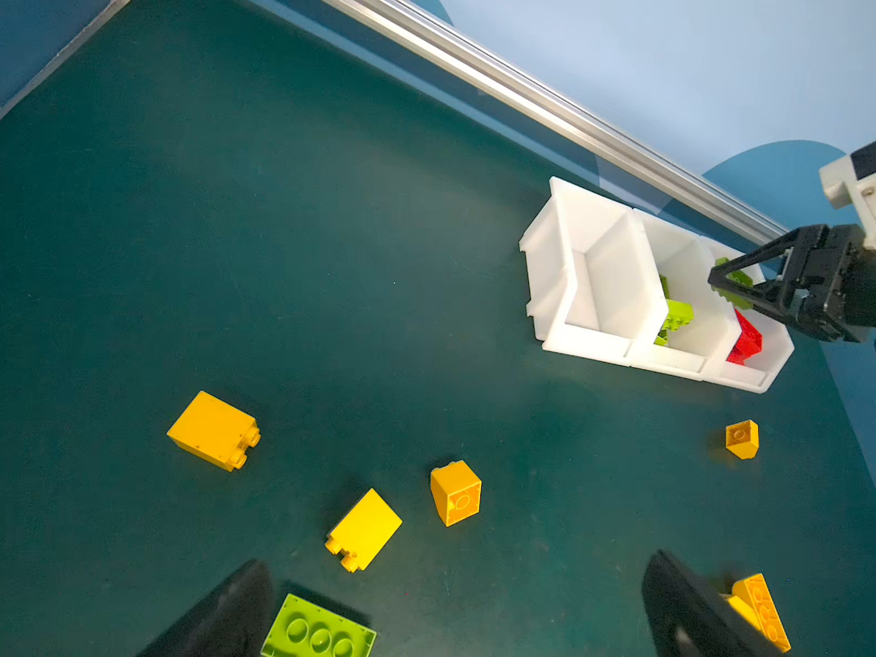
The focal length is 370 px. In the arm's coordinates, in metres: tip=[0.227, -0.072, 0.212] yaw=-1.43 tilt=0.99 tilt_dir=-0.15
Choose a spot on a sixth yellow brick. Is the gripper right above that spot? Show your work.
Sixth yellow brick: pixel (212, 431)
Where the gripper would land: (350, 542)
Offset right in the picture ≈ -0.091 m
Offset up in the picture ≈ 0.058 m
Picture right, in the arm's axes = (cos(yaw), sin(yaw)) = (cos(-1.43), sin(-1.43)) = (0.140, -0.990)
Picture up, in the arm's axes = (-sin(yaw), cos(yaw)) = (0.990, 0.140)
Move = offset right * picture right + offset up * picture up = -0.091 * (0.140, -0.990) + 0.058 * (0.990, 0.140) = (0.045, 0.098) m
Target = tip + move = (0.227, -0.072) + (0.045, 0.098) = (0.272, 0.026) m
Length of the move = sqrt(0.045^2 + 0.098^2) = 0.108 m
Lined up (within 0.02 m)? 0.108 >= 0.02, so no
